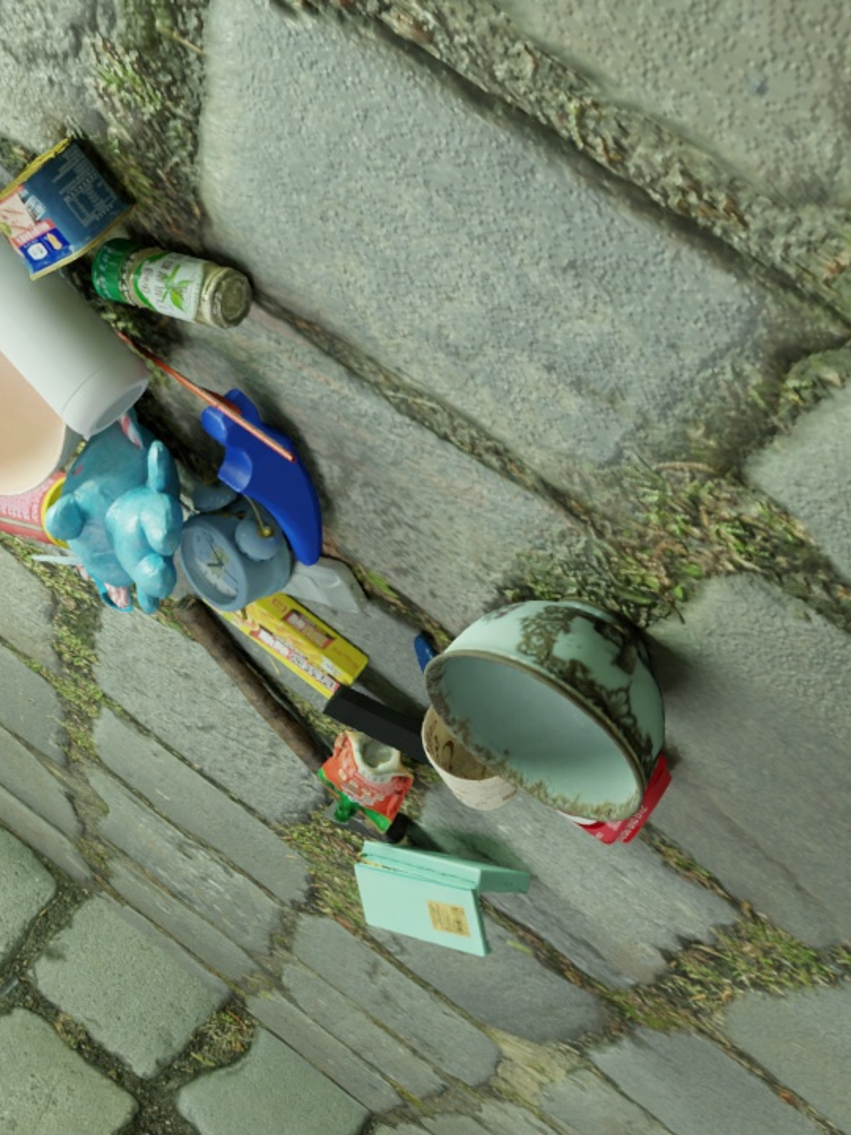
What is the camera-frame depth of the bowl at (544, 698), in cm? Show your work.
Edges: (428, 698), (663, 700)
Real span across the line of sight ≈ 15.1 cm
Span in pixels = √((663 − 428)² + (700 − 698)²) = 235 px
Focal length ≈ 1450 px
Depth = focal length × real span ÷ span in pixels = 1450 × 15.1 ÷ 235 = 93.2 cm
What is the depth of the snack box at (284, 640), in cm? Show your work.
Edges: (252, 602), (353, 682)
Real span across the line of sight ≈ 11.1 cm
Span in pixels = √((353 − 252)² + (682 − 602)²) = 129 px
Depth = focal length × real span ÷ span in pixels = 1450 × 11.1 ÷ 129 = 124.8 cm
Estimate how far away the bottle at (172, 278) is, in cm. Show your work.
Edges: (92, 262), (251, 304)
Real span across the line of sight ≈ 10.4 cm
Span in pixels = √((251 − 92)² + (304 − 262)²) = 164 px
Depth = focal length × real span ÷ span in pixels = 1450 × 10.4 ÷ 164 = 92.0 cm
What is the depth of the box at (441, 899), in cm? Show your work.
Edges: (360, 853), (527, 891)
Real span across the line of sight ≈ 16.5 cm
Span in pixels = √((527 − 360)² + (891 − 853)²) = 171 px
Depth = focal length × real span ÷ span in pixels = 1450 × 16.5 ÷ 171 = 139.9 cm
